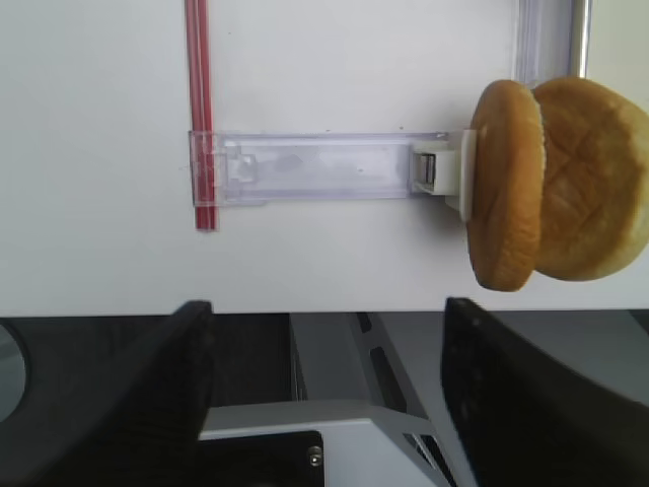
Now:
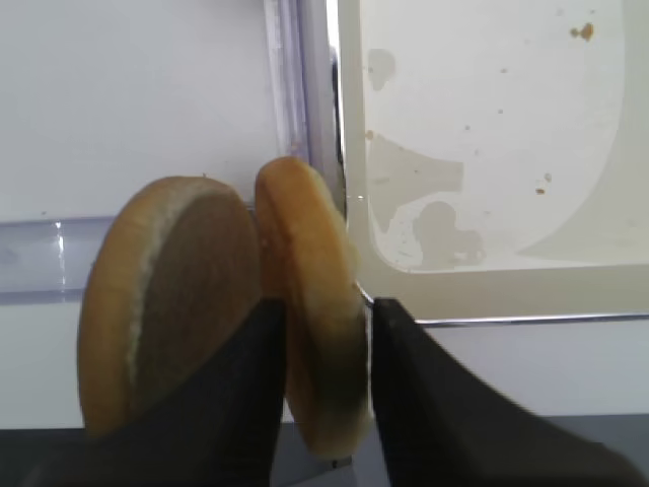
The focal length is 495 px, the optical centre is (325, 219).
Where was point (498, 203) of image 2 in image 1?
out of view
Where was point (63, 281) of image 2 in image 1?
[333, 184]
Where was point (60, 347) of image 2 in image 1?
[318, 240]
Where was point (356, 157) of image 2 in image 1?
hidden
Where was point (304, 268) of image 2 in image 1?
[632, 123]
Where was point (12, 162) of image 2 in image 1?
[316, 88]
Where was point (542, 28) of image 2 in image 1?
out of view
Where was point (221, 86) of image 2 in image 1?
[478, 40]
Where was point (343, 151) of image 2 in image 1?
hidden
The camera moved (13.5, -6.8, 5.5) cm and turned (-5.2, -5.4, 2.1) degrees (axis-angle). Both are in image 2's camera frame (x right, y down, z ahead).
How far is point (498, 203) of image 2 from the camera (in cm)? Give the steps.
Same point in image 1: out of view, so can't triangulate
Estimated depth ~ 19.0 cm
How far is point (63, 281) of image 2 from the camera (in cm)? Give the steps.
Same point in image 1: (333, 184)
Lens distortion: small
Corrected for the turn = (333, 184) rotated by (5.2, 5.4, -2.1) degrees = (378, 137)
Parallax in x = 378 - 63 = 315 px
Pixels from centre = 378 - 325 = 53 px
Depth = (focal length * move right - pixels from centre * move ahead) / parallax = (495 * 13.5 - 53 * 5.5) / 315 = (6682.5 - 291.5) / 315 = 6391 / 315 = 20.3 cm
